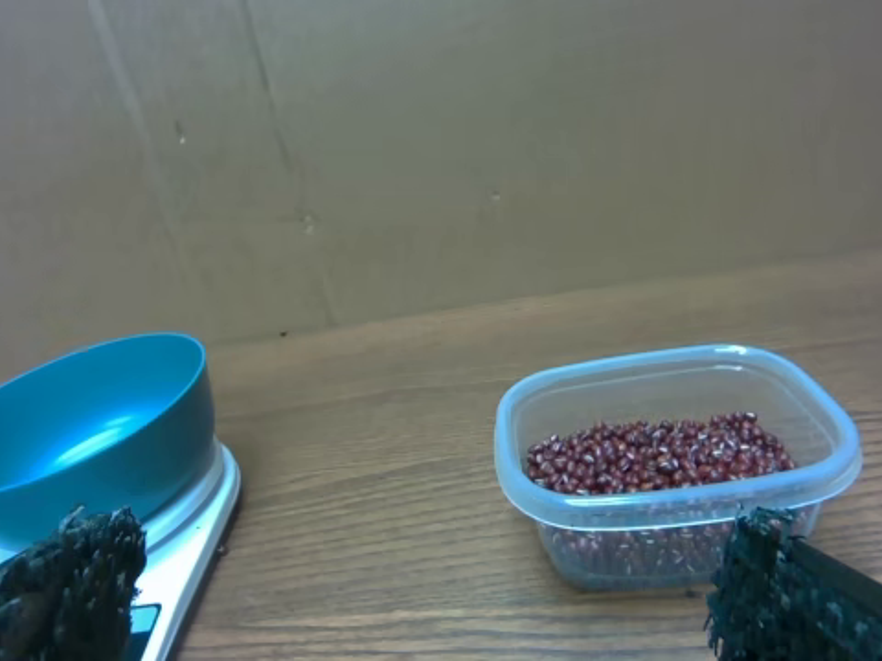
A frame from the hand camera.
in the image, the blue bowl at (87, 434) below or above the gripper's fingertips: Above.
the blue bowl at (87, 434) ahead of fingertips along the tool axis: 283 mm.
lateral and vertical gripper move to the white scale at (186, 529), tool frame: 151 mm left and 188 mm down.
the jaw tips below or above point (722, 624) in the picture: Above.
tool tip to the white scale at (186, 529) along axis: 201 mm.
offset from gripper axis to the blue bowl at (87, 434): 253 mm left and 176 mm down.
